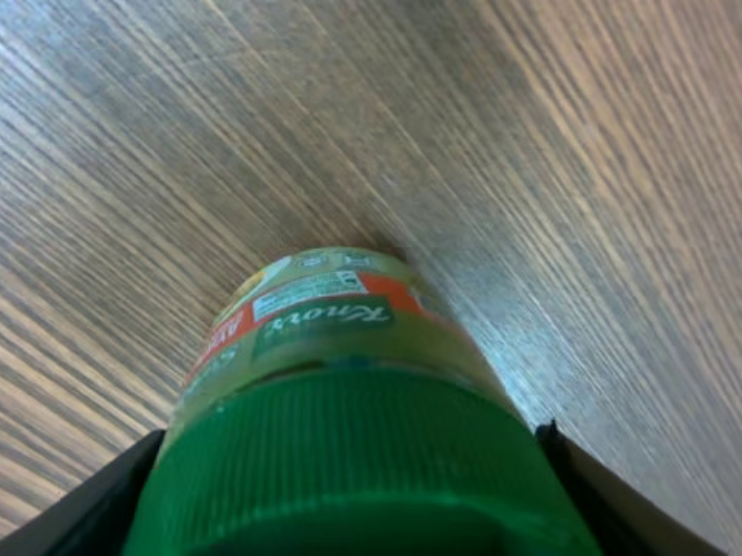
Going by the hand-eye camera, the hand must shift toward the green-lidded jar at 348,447 up.
